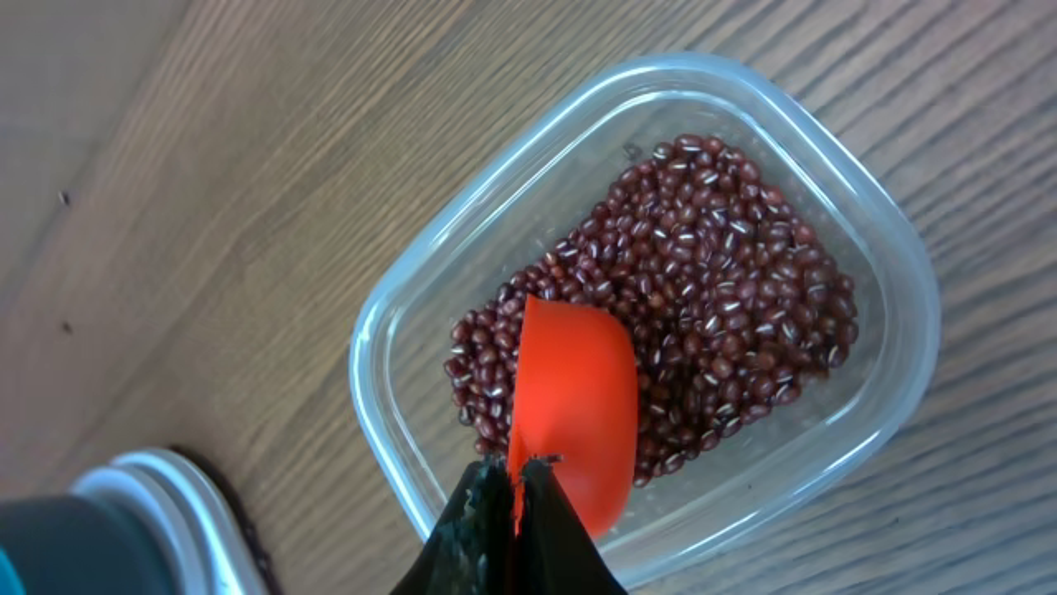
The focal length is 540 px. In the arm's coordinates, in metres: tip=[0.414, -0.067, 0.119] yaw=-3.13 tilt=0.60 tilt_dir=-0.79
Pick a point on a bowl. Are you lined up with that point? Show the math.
Bowl: pixel (666, 96)
Where the gripper would land if lowered straight down: (646, 395)
Error right in the picture ~ 0.012 m
Error up in the picture ~ 0.087 m
Picture right, in the arm's axes = (cos(yaw), sin(yaw)) = (cos(-3.13), sin(-3.13)) = (-1.000, -0.012)
Picture up, in the arm's axes = (-sin(yaw), cos(yaw)) = (0.012, -1.000)
Move = error right * picture right + error up * picture up = 0.012 * (-1.000, -0.012) + 0.087 * (0.012, -1.000) = (-0.011, -0.087) m
Target = tip + move = (0.414, -0.067) + (-0.011, -0.087) = (0.403, -0.154) m
Distance to move = sqrt((-0.011)**2 + (-0.087)**2) = 0.088 m
Lined up (within 0.02 m)? 0.088 >= 0.02, so no
